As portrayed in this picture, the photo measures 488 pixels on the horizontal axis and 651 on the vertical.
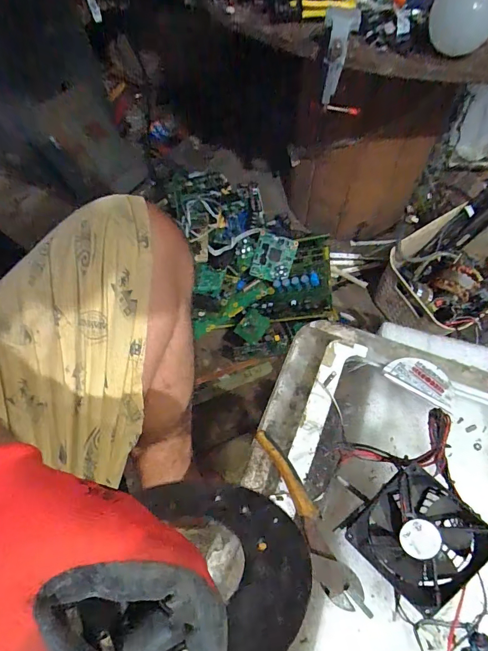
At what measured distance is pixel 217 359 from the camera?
82.2cm

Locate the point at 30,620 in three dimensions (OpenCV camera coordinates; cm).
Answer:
(-9.0, 12.6, 15.1)

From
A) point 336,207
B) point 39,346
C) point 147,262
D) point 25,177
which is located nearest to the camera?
point 39,346

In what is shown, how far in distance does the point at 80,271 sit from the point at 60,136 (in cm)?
80.8

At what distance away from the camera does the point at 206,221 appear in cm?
87.4

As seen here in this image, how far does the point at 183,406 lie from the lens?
455mm

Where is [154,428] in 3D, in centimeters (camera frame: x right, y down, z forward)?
(-10.7, 12.8, 45.5)

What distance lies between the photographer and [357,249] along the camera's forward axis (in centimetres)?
93.0

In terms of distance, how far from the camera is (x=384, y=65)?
44.6cm

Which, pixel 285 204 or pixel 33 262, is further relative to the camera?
pixel 285 204

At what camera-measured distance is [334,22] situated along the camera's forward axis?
1.403 ft

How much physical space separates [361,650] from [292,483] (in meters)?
0.149

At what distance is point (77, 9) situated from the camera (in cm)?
98.9

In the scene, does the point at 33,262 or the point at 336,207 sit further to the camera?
the point at 336,207

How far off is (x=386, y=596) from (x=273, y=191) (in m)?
0.891

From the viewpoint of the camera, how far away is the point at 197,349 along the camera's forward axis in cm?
82.8

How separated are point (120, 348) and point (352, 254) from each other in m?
0.698

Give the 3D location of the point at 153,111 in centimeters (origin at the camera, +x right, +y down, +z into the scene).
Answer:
(-27.4, -64.4, 128.9)

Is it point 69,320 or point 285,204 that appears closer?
point 69,320

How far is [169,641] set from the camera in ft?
0.587

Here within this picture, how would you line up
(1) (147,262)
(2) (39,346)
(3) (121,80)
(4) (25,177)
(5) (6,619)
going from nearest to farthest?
1. (5) (6,619)
2. (2) (39,346)
3. (1) (147,262)
4. (4) (25,177)
5. (3) (121,80)

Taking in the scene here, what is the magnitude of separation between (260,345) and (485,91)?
941 millimetres

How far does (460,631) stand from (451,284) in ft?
1.936
